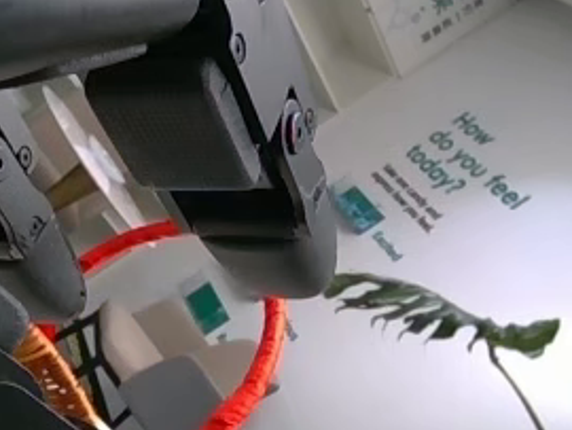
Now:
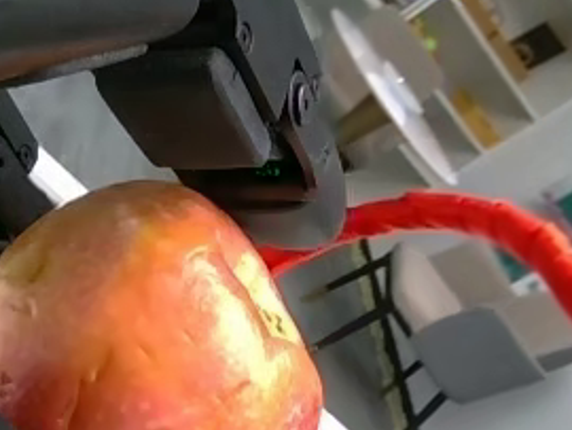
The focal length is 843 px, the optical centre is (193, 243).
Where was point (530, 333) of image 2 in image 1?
[221, 377]
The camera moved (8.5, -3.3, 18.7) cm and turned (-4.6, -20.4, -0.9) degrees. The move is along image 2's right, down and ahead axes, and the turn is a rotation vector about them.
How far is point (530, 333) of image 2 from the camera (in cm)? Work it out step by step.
Match in image 1: (221, 377)
Lens distortion: small
Corrected for the turn = (221, 377) rotated by (4.6, 20.4, 0.9) degrees = (535, 318)
Disparity in y = 318 − 333 = -15 px
Pixels from centre = 318 − 243 = 75 px
Depth = (focal length × move down − pixels from centre × move ahead) ÷ disparity = (843 × (-3.3) − 75 × 18.7) ÷ (-15) = (-2781.9 − 1402.5) ÷ (-15) = -4184.4 ÷ (-15) = 279.0 cm
